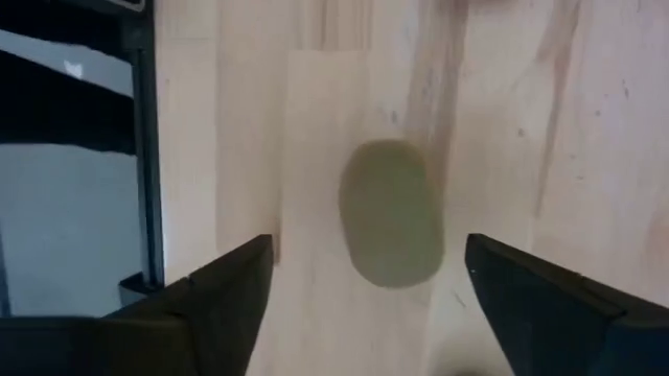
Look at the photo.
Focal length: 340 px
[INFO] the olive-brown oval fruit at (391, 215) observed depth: 191 mm
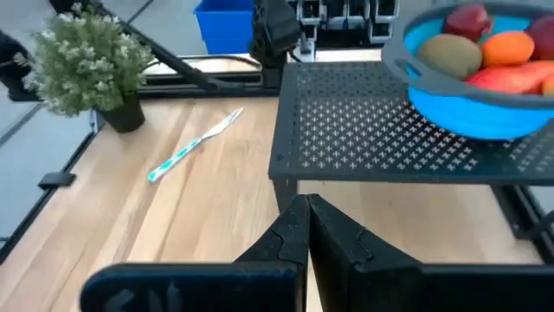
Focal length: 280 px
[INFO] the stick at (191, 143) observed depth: 522 mm
